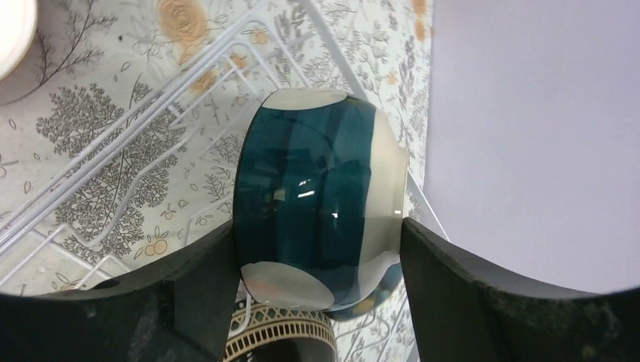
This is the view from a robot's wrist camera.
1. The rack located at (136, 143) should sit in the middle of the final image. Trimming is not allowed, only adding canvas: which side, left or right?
Left.
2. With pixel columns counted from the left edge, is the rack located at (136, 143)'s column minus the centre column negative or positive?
Negative.
